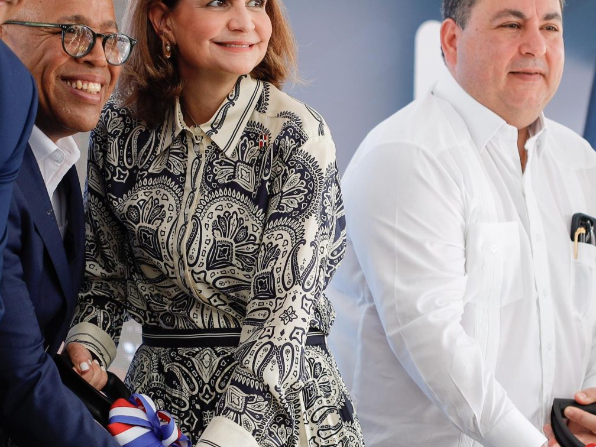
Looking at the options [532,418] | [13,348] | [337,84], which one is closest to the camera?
[13,348]

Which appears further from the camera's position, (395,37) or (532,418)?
(395,37)

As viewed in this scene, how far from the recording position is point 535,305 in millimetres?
2680

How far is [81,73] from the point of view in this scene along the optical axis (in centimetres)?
239

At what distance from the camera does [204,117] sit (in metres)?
2.36

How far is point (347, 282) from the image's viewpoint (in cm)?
274

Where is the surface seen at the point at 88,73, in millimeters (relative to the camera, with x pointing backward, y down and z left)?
(-2392, -276, 387)

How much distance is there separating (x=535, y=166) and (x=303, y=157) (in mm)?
741

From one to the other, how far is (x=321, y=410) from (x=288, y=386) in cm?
13

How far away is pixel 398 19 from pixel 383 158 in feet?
5.16

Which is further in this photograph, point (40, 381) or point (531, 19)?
point (531, 19)

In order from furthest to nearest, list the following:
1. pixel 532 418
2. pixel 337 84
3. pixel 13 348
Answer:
1. pixel 337 84
2. pixel 532 418
3. pixel 13 348

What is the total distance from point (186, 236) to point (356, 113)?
6.08 ft

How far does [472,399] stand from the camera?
240cm

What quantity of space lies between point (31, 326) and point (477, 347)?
85 cm

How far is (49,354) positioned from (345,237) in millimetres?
606

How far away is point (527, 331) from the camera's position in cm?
268

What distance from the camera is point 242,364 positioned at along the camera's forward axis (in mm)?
2189

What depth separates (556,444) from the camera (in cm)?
264

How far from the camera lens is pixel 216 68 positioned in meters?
2.33

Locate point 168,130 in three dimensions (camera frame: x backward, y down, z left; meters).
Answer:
(-2.37, -0.17, 0.24)

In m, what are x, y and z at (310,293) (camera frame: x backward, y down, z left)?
(-2.25, 0.12, -0.02)

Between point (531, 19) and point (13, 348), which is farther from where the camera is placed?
point (531, 19)
